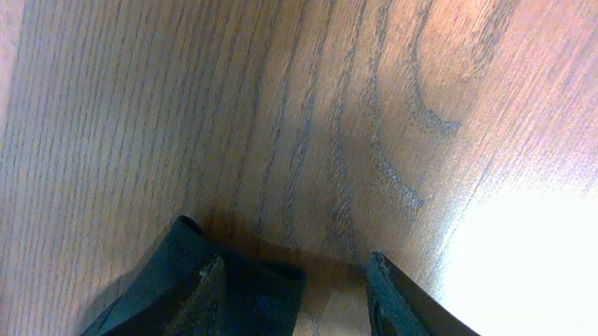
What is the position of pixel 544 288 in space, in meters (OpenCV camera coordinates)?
(0.069, 0.034, 0.084)

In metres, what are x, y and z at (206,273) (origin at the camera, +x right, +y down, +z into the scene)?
(-0.023, 0.027, 0.077)

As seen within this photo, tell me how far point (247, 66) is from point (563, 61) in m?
0.090

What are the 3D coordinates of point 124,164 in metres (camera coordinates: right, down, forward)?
(-0.070, -0.001, 0.123)

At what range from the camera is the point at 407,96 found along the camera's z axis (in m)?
0.089

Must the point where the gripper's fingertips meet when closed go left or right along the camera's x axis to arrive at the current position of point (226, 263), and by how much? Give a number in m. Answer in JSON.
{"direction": "left", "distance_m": 0.025}

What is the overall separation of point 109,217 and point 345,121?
10.7 cm

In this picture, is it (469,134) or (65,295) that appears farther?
(65,295)

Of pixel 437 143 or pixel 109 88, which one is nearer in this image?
pixel 437 143

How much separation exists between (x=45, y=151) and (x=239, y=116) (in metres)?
0.100

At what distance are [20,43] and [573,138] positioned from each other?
0.209m

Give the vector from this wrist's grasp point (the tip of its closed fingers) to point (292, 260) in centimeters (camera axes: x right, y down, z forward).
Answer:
(-0.1, -0.2, 1.1)

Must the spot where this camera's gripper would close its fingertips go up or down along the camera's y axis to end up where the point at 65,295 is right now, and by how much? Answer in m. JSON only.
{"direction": "down", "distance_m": 0.026}

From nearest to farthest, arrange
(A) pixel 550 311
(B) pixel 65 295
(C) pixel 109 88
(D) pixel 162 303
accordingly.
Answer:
(D) pixel 162 303 → (A) pixel 550 311 → (C) pixel 109 88 → (B) pixel 65 295

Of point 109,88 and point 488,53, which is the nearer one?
point 488,53

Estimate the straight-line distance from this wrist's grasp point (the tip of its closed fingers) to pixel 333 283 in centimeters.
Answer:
1.5

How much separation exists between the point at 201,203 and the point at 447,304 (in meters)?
0.090

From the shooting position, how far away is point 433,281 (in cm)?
9.3

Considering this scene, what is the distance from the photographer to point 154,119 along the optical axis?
0.117 metres

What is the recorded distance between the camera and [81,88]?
0.126m

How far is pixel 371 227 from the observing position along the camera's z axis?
96mm

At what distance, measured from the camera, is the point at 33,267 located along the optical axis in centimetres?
14.6

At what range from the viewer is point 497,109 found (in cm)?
8.3

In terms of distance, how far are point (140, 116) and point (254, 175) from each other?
53mm

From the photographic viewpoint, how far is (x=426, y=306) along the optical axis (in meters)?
0.063

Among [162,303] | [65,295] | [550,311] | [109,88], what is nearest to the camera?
[162,303]

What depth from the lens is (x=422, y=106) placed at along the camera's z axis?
0.290ft
